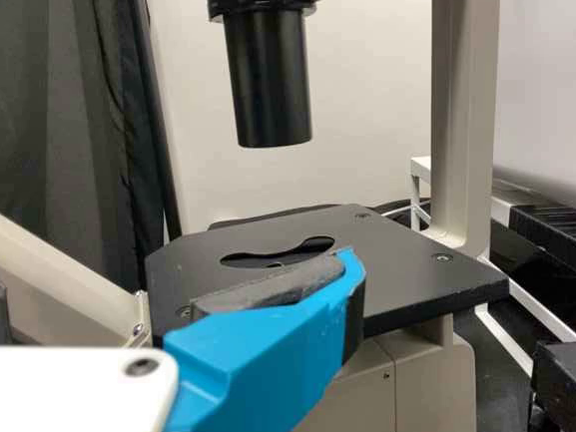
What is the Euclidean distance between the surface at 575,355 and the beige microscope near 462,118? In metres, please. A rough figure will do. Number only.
0.16

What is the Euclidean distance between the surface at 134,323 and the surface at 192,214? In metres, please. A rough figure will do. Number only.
0.87

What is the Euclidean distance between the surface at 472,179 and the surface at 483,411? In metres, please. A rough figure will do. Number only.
0.23

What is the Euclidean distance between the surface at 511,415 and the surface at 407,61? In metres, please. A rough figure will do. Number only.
0.82

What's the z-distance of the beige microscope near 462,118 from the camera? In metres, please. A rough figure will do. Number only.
0.30

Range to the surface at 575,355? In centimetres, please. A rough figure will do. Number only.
21

